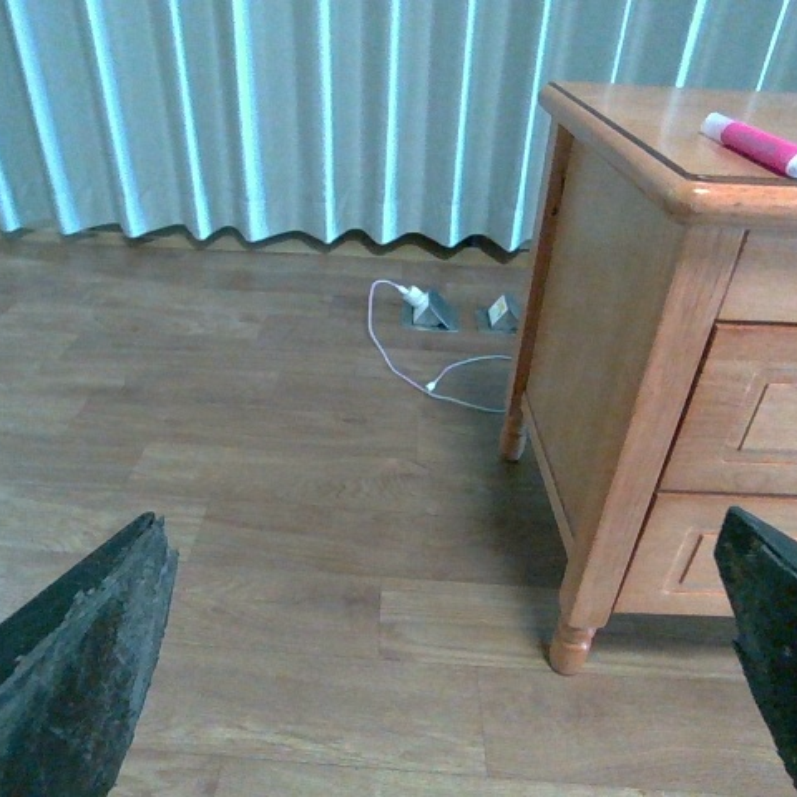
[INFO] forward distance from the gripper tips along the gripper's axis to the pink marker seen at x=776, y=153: 0.35 metres
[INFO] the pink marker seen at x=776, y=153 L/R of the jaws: Right
